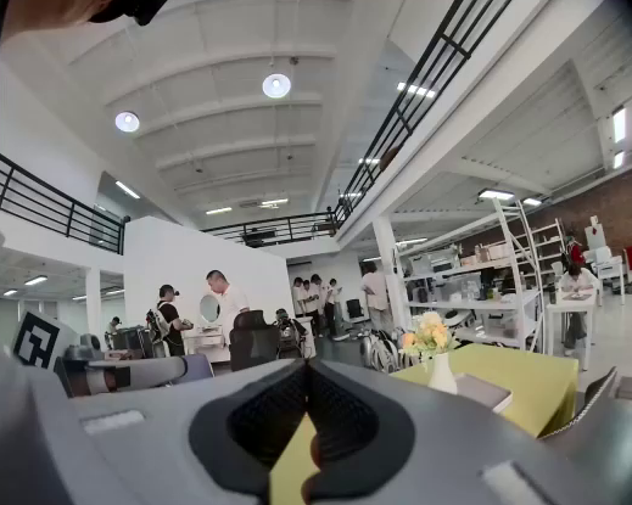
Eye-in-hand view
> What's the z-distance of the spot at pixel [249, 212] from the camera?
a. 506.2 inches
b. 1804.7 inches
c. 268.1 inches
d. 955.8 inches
c. 268.1 inches
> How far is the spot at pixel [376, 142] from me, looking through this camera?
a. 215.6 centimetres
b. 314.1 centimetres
b. 314.1 centimetres
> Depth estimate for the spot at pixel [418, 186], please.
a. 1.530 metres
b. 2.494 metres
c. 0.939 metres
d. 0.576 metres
b. 2.494 metres
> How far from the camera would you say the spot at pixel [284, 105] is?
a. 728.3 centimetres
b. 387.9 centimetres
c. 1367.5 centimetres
b. 387.9 centimetres
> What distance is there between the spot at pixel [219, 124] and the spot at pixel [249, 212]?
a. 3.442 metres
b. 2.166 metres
a. 3.442 metres
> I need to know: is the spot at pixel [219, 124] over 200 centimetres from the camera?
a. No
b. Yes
b. Yes
